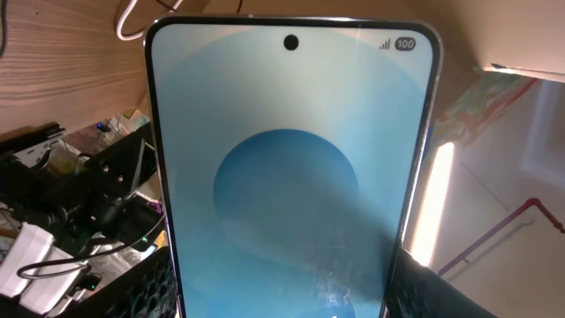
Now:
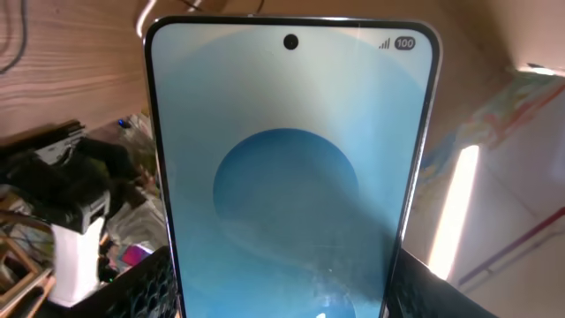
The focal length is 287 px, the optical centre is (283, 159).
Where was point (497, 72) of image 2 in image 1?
[465, 72]
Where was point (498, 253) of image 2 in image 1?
[474, 244]
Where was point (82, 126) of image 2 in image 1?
[61, 129]
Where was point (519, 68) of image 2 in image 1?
[484, 68]
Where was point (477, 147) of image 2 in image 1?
[452, 145]
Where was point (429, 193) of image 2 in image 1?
hidden
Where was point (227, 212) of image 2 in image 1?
moved
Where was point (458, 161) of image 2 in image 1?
[435, 158]
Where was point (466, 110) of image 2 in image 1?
[438, 108]
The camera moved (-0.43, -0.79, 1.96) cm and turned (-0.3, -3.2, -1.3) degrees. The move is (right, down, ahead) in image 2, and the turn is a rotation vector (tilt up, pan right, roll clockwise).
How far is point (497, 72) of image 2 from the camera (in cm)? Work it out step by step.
Same point in image 1: (465, 72)
Lens distortion: small
With the camera's turn undone = (465, 72) rotated by (0.3, 3.2, 1.3) degrees = (491, 71)
Shift in x = 491 − 497 = -6 px, too small to triangulate
Estimated depth ≈ 81.5 cm
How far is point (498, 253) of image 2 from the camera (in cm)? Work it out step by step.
Same point in image 1: (474, 244)
Lens distortion: small
With the camera's turn undone = (474, 244) rotated by (0.3, 3.2, 1.3) degrees = (496, 250)
Shift in y = 250 − 253 = -3 px, too small to triangulate
Estimated depth ≈ 203.4 cm
